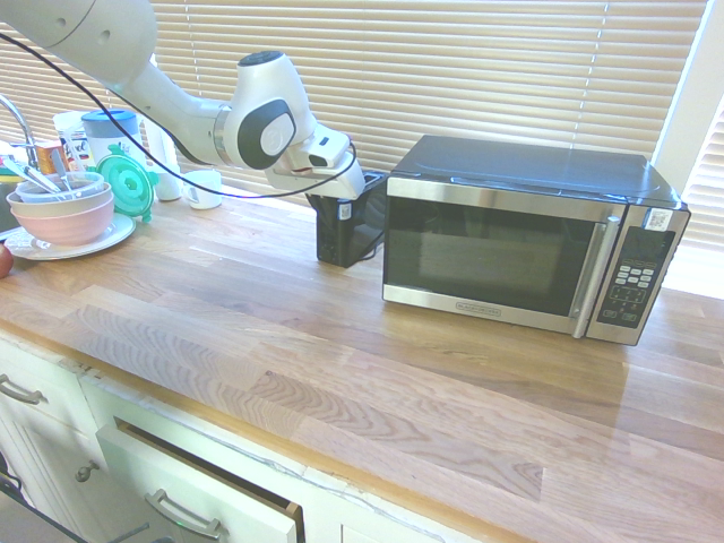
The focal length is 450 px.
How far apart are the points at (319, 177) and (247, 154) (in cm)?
18.1
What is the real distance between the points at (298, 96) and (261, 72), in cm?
6.5
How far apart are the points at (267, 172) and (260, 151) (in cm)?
21.5
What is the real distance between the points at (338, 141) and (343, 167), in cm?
4.2
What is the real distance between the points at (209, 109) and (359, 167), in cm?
24.5
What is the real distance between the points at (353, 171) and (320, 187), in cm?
8.2
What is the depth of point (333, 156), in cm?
70.3
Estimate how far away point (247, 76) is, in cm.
62.0
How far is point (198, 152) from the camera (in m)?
0.662
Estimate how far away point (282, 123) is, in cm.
63.0
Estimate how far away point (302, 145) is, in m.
0.708
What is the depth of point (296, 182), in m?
0.812
